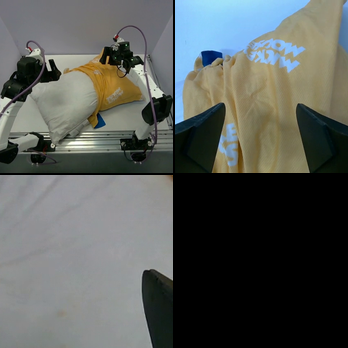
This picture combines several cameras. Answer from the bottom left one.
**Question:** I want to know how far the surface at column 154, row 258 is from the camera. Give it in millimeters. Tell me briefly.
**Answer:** About 334 mm from the camera.

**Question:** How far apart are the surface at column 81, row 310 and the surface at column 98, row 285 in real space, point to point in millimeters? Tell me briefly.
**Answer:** approx 29 mm

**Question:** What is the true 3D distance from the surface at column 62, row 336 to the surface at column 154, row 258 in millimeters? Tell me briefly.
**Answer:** About 119 mm.

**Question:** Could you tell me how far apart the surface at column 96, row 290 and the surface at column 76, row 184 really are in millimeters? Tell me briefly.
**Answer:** Somewhere around 107 mm.

